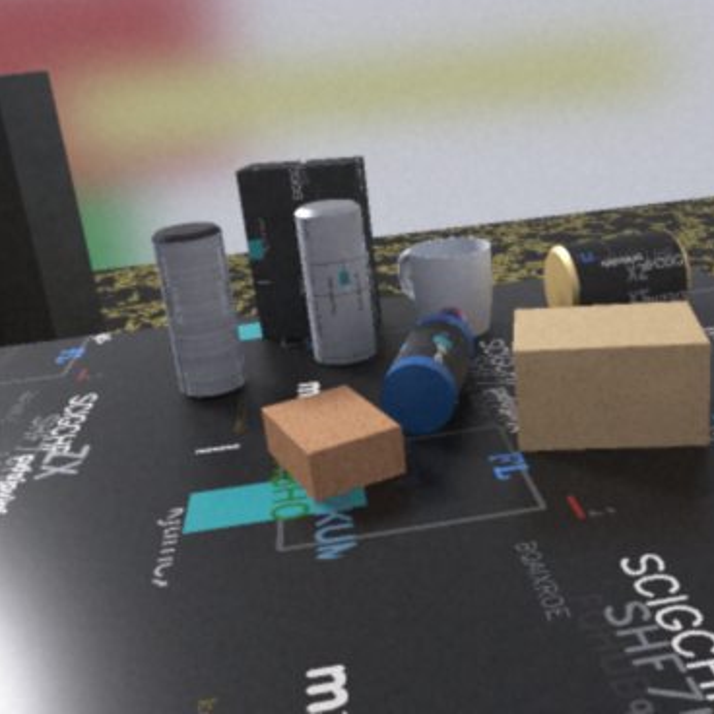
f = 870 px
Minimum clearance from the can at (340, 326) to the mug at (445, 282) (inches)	1.9
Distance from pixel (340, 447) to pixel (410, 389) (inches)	3.4
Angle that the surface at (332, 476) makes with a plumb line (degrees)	0
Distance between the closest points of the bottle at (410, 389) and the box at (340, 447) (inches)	0.5
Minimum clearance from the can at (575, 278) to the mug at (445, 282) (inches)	1.9
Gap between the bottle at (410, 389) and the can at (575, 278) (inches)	3.6
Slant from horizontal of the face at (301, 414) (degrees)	0
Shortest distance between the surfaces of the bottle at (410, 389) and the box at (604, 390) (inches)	1.5
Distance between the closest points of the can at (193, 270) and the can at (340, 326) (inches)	2.4
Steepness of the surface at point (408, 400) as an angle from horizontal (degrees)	90
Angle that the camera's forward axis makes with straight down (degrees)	70
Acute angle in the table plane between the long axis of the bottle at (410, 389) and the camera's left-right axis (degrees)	76
